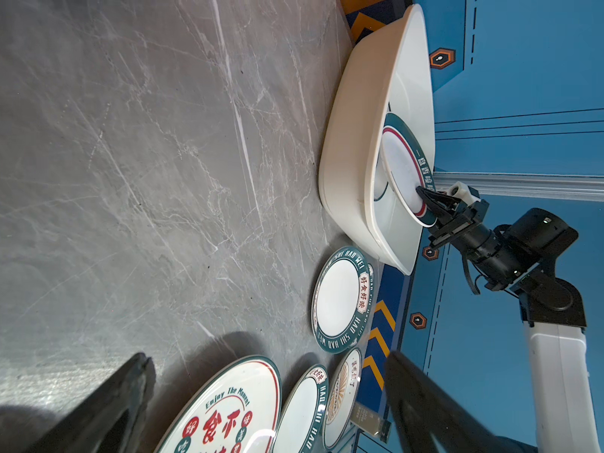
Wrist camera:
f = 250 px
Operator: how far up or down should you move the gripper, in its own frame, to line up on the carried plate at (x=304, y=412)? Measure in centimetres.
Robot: Shift 39.7 centimetres down.
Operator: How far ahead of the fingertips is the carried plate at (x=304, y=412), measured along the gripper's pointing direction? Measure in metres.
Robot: Around 0.199 metres forward.
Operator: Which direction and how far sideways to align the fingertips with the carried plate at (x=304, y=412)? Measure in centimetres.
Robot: Probably 6.7 centimetres to the right.
